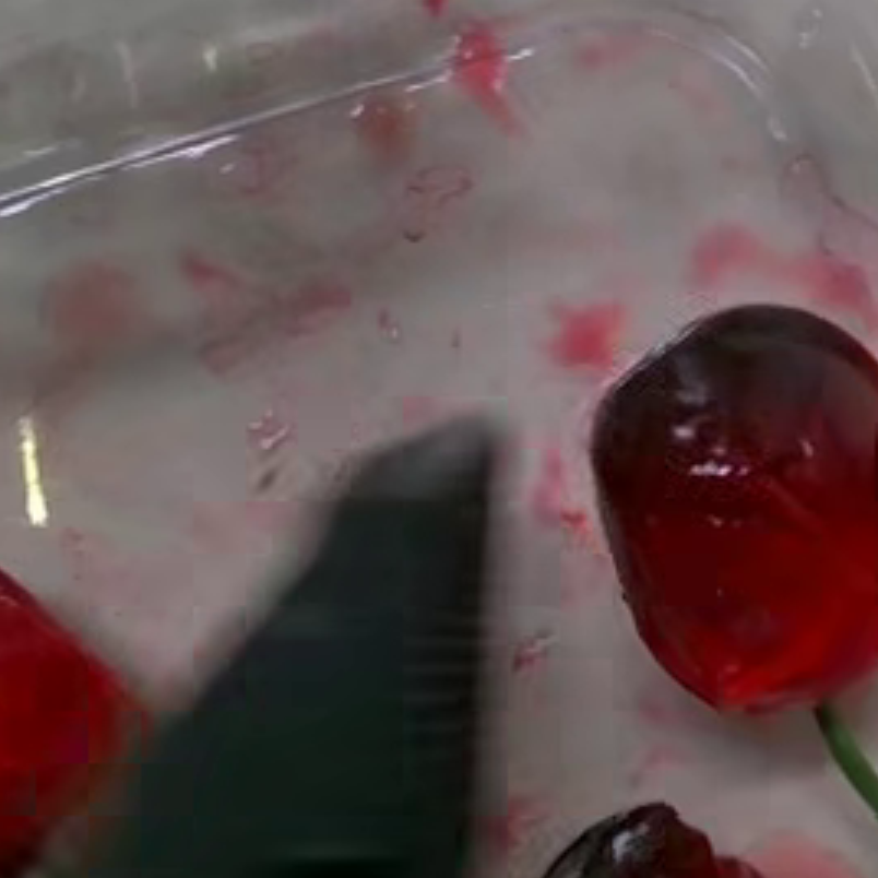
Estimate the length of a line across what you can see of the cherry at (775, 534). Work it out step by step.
True size ≈ 3.0 cm
Edge pixels: (708, 314), (826, 696)
Size in pixels = √((826 - 708)² + (696 - 314)²) = 400 px
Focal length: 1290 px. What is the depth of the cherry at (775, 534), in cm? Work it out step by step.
Depth = focal length × true size / size in pixels = 1290 × 3.0 / 400 = 9.7 cm
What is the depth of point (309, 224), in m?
0.120
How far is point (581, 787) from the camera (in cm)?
11.1
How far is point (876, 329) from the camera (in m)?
0.122
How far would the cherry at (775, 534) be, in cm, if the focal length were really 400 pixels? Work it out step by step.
Depth = focal length × true size / size in pixels = 400 × 3.0 / 400 = 3.0 cm
